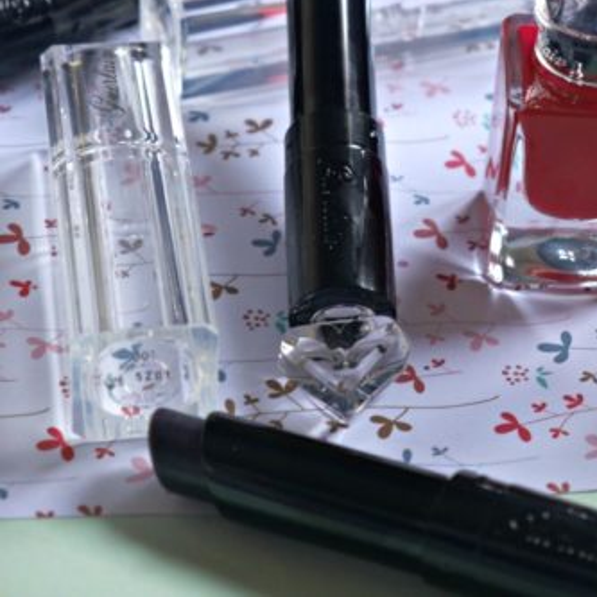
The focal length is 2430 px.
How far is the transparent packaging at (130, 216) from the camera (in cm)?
38.9
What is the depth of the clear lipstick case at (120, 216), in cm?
38.9
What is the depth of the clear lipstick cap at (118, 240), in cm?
38.9
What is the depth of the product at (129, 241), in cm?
38.9
